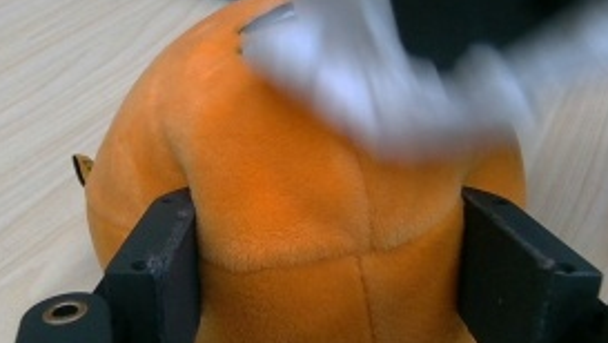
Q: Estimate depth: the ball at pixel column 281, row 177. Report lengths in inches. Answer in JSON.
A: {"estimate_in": 3.2}
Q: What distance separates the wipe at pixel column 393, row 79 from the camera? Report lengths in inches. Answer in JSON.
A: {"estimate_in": 3.2}
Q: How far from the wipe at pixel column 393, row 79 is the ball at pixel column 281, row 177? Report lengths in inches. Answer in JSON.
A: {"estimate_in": 1.0}
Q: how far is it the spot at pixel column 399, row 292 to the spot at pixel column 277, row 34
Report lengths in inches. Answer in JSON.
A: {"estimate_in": 2.0}
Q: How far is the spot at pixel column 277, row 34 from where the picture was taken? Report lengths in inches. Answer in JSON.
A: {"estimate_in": 3.5}
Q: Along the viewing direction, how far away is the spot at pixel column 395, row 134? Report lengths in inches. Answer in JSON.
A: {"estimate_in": 3.5}
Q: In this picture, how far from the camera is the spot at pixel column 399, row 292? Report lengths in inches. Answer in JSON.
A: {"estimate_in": 3.3}
